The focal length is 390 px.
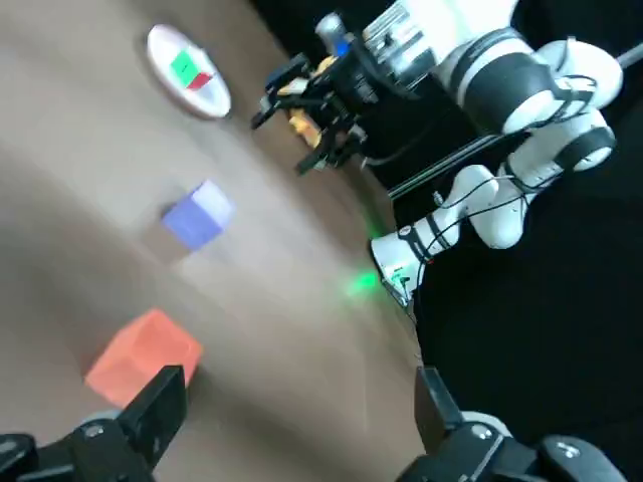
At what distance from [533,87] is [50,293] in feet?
1.92

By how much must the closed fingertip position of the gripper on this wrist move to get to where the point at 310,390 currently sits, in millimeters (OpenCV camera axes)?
(-11, 171, 444)

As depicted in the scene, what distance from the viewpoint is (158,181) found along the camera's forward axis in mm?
531

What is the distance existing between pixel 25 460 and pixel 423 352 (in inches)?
43.57

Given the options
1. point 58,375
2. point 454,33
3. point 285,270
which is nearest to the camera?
point 58,375

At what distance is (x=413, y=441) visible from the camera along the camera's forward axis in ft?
2.65

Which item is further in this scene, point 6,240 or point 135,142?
point 135,142

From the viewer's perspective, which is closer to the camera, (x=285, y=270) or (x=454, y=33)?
(x=454, y=33)

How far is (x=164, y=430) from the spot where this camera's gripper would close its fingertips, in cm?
5.4

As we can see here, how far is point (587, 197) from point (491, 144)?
0.63 m

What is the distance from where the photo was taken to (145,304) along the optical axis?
0.42m

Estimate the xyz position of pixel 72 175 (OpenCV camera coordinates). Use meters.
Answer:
(-0.272, -0.078, 0.421)

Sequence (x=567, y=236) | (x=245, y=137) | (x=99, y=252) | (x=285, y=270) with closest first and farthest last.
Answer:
(x=99, y=252), (x=285, y=270), (x=245, y=137), (x=567, y=236)

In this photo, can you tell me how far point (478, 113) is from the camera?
0.53 m

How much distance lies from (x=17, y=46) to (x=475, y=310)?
1075mm

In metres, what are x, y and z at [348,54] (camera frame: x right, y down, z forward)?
(0.032, -0.244, 0.493)

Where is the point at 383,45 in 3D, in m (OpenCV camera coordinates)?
(0.075, -0.252, 0.485)

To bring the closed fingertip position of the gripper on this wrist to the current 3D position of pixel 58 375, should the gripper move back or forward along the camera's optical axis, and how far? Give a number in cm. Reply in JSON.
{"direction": "forward", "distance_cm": 16.3}

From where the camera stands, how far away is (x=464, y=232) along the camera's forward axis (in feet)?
3.67

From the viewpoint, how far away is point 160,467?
0.35 metres

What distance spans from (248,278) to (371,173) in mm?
1190

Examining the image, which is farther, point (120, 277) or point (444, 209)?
point (444, 209)

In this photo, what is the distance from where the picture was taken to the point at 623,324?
84.3cm

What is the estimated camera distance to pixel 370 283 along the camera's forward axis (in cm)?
103.4

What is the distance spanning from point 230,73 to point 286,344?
2.149ft

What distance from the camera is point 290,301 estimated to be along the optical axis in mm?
671

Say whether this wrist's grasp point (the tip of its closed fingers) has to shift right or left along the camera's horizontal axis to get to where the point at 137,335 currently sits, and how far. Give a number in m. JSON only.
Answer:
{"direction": "left", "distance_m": 0.153}
